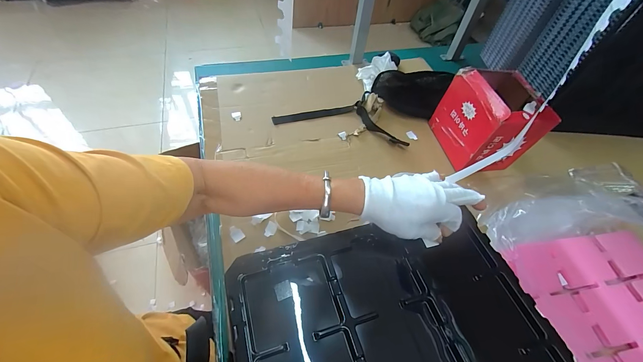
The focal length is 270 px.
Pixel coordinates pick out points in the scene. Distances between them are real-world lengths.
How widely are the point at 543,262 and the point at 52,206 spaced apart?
59.0 centimetres

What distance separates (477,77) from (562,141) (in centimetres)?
35.1

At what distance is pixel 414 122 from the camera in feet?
2.069

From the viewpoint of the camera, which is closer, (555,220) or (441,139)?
(555,220)

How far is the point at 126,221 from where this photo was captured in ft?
0.776

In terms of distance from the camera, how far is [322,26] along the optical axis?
2324 millimetres

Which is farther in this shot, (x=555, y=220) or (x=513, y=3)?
(x=513, y=3)

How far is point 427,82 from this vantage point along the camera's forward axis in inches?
27.34

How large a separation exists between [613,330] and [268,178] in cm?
51.3

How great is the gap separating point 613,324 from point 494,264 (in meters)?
0.222

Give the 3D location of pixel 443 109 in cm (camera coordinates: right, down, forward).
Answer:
(25.2, -14.8, 56.4)

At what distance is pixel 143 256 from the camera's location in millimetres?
1126

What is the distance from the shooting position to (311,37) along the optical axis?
7.636 feet

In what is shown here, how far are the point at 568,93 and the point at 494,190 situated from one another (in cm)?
41.7

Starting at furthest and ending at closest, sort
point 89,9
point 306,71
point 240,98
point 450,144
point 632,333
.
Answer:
1. point 89,9
2. point 306,71
3. point 240,98
4. point 450,144
5. point 632,333

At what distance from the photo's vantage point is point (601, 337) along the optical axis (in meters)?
0.372

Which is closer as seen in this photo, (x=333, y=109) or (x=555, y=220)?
(x=555, y=220)

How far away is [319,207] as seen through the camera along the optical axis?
0.338 metres

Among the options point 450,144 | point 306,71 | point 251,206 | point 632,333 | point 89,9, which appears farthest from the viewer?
point 89,9

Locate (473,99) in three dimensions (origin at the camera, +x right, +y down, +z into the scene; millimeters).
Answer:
(272, -146, 490)

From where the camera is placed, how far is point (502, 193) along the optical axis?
1.650 feet

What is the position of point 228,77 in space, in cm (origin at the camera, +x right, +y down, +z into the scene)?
(-22.6, -25.2, 66.7)

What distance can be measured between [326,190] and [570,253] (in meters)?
0.418
